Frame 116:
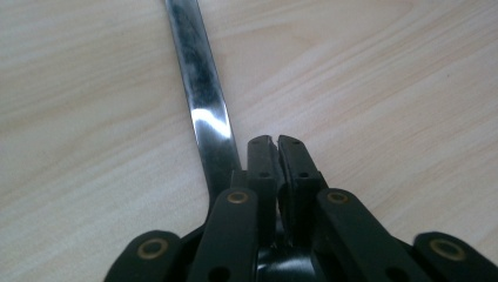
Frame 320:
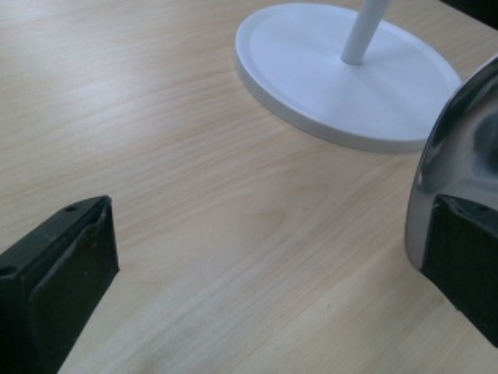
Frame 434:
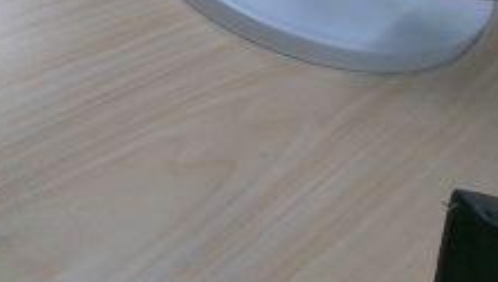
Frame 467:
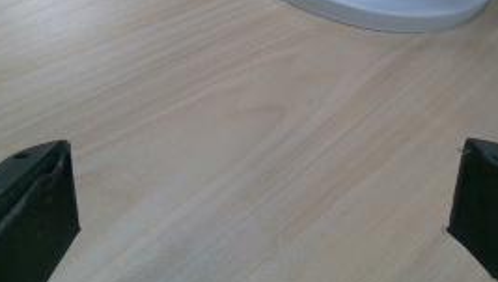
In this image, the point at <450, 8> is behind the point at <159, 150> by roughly 0.077 meters.
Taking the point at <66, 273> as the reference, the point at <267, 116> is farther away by 0.054 meters.
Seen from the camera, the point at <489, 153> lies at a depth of 0.087 meters.
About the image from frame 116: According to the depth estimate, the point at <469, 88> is 0.153 meters from the camera.
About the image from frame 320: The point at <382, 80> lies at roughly 0.294 meters from the camera.
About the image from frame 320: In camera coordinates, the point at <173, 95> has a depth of 0.252 meters.
